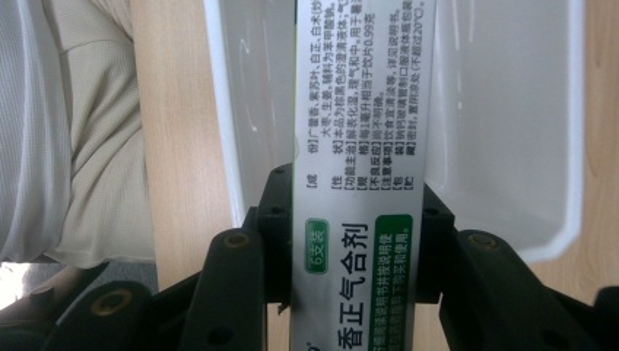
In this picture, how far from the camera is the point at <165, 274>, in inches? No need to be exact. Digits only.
12
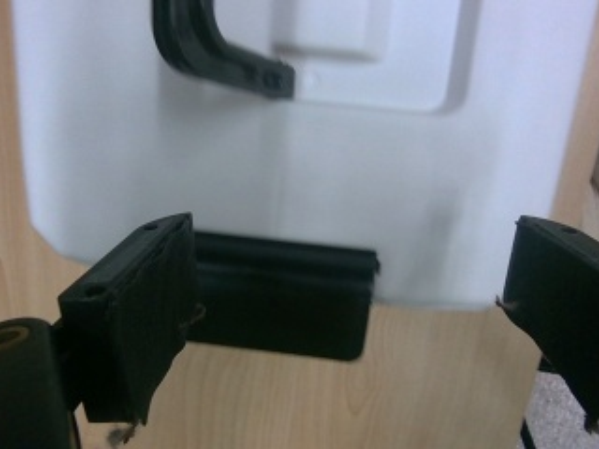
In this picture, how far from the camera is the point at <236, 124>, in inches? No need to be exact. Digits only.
5
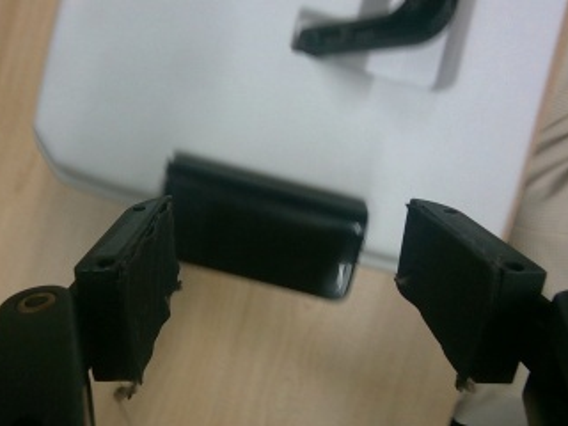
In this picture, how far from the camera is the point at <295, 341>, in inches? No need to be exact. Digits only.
11
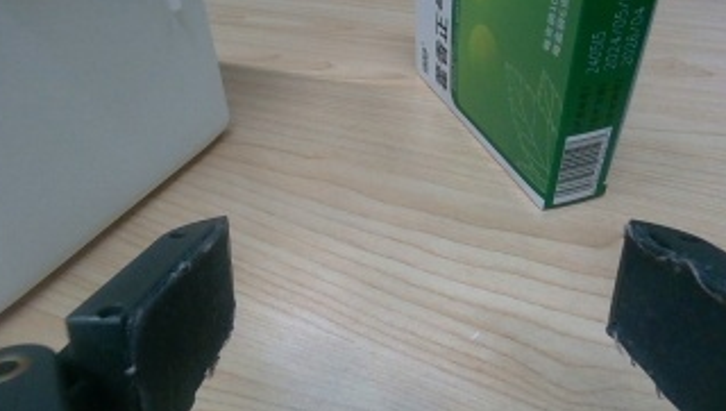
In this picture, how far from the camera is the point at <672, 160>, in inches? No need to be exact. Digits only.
8
